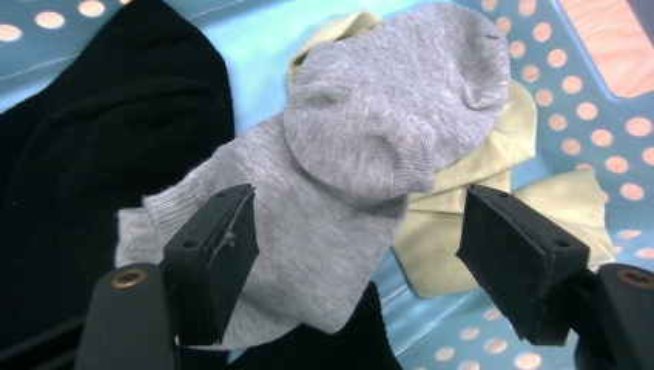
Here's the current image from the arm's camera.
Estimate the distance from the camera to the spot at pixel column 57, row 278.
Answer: It's roughly 11.8 cm from the lens.
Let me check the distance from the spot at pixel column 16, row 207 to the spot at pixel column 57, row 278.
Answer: The distance is about 2.9 cm.
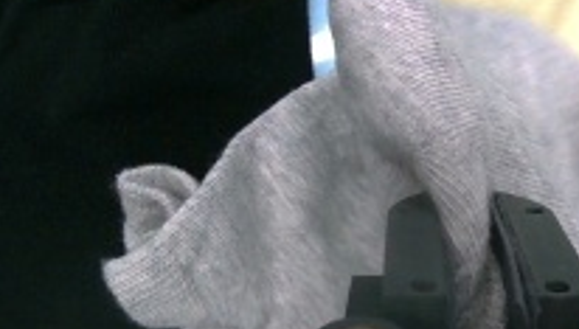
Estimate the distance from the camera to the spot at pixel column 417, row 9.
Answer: It's roughly 10.5 cm from the lens.
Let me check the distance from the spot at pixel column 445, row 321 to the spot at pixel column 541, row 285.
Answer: The distance is about 1.3 cm.
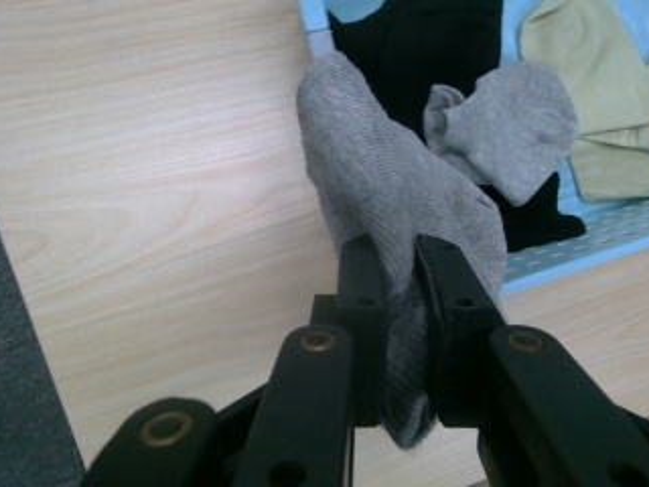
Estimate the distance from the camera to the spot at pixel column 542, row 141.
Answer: It's roughly 27.8 cm from the lens.
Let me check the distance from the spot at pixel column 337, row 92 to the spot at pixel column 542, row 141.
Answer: The distance is about 22.5 cm.
